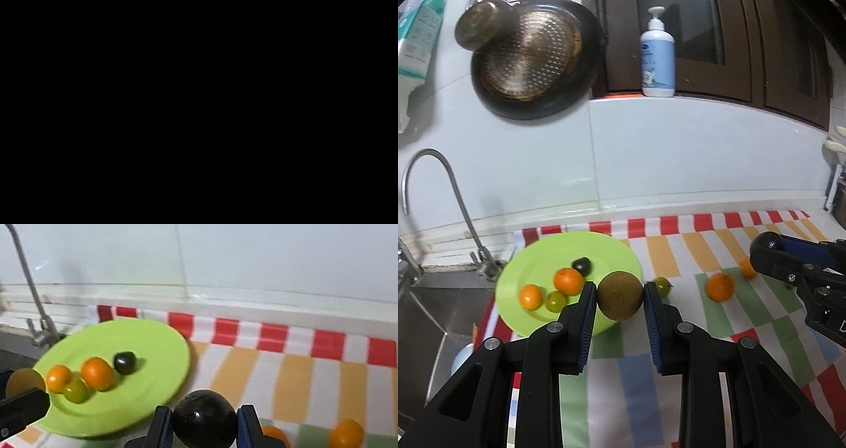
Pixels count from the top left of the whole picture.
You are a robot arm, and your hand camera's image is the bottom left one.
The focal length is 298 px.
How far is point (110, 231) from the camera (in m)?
0.412
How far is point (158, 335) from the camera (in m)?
0.404
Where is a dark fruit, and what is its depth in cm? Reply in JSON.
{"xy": [206, 421], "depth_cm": 11.0}
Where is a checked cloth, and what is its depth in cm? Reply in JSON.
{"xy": [369, 413], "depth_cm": 26.9}
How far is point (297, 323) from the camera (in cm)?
37.5
